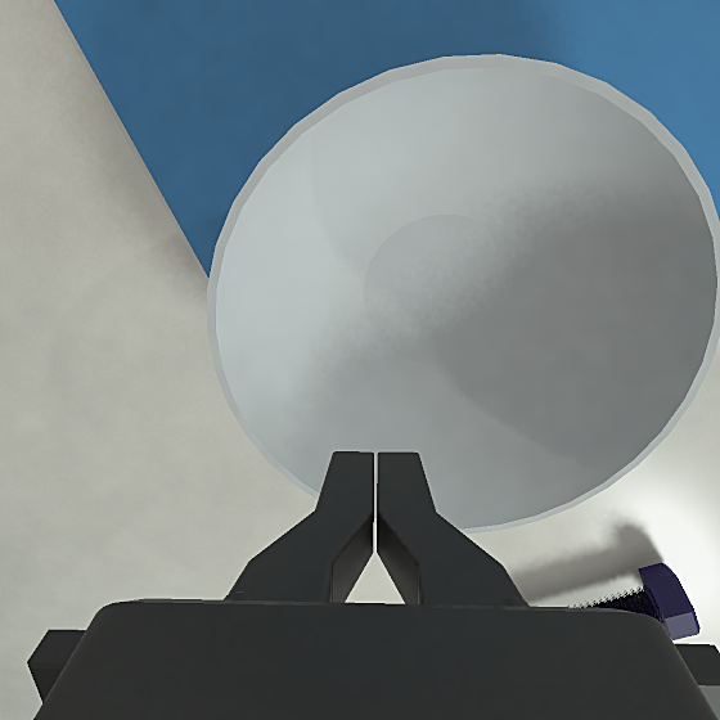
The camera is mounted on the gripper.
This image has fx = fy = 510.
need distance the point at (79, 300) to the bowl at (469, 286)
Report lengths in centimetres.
That's roughly 17.4 centimetres.
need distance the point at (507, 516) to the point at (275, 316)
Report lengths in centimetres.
That's roughly 12.1 centimetres.
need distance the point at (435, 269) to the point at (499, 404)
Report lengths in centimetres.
That's roughly 6.7 centimetres.
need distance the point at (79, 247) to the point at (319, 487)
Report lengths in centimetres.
That's roughly 14.5 centimetres.
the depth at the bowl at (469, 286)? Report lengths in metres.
I'd say 0.213 metres.
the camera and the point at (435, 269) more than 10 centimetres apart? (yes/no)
Yes
